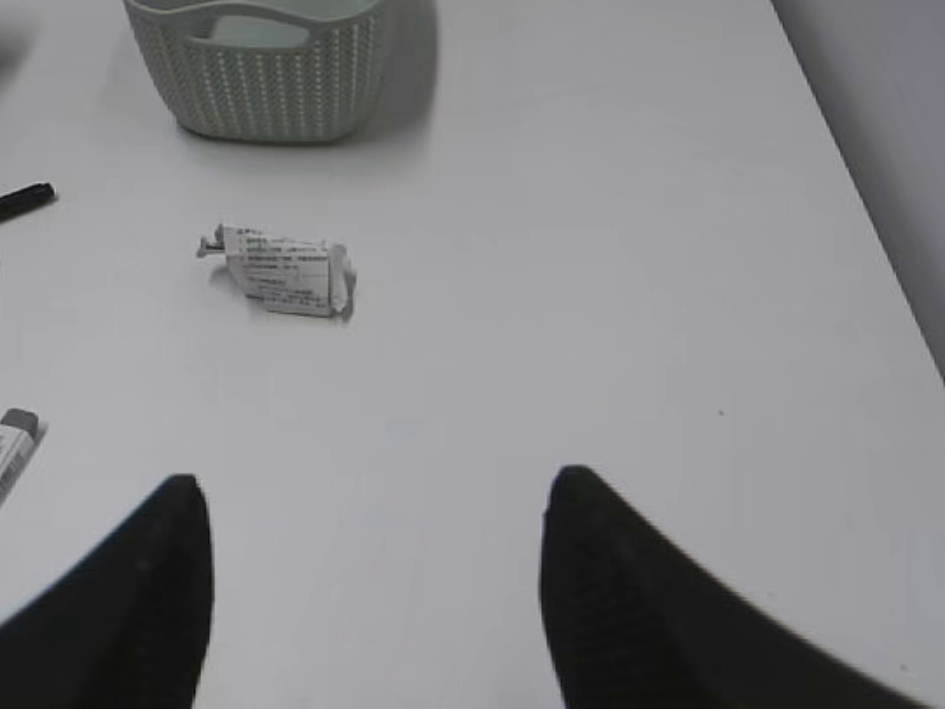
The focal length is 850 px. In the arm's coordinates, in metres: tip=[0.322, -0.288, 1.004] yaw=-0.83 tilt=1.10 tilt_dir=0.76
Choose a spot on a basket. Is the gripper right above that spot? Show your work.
Basket: at (266, 51)
Going straight down, the gripper lands: below the picture
Offset right in the picture ≈ -0.059 m
Offset up in the picture ≈ 0.363 m
Picture right, in the arm's axes = (cos(yaw), sin(yaw)) = (cos(-0.83), sin(-0.83)) = (0.675, -0.738)
Picture up, in the arm's axes = (-sin(yaw), cos(yaw)) = (0.738, 0.675)
Move = offset right × picture right + offset up × picture up = -0.059 × (0.675, -0.738) + 0.363 × (0.738, 0.675) = (0.228, 0.289) m
Goal = tip + move = (0.322, -0.288) + (0.228, 0.289) = (0.550, 0.001) m
Length of the move = √(0.228² + 0.289²) = 0.368 m
Lined up (within 0.02 m)? 0.368 ≥ 0.02, so no
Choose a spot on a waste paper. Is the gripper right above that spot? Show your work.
Waste paper: at (283, 269)
Going straight down, the gripper lands: below the picture
Offset right in the picture ≈ -0.048 m
Offset up in the picture ≈ 0.243 m
Picture right, in the arm's axes = (cos(yaw), sin(yaw)) = (cos(-0.83), sin(-0.83)) = (0.675, -0.738)
Picture up, in the arm's axes = (-sin(yaw), cos(yaw)) = (0.738, 0.675)
Move = offset right × picture right + offset up × picture up = -0.048 × (0.675, -0.738) + 0.243 × (0.738, 0.675) = (0.147, 0.199) m
Goal = tip + move = (0.322, -0.288) + (0.147, 0.199) = (0.469, -0.089) m
Length of the move = √(0.147² + 0.199²) = 0.247 m
Lined up (within 0.02 m)? 0.247 ≥ 0.02, so no
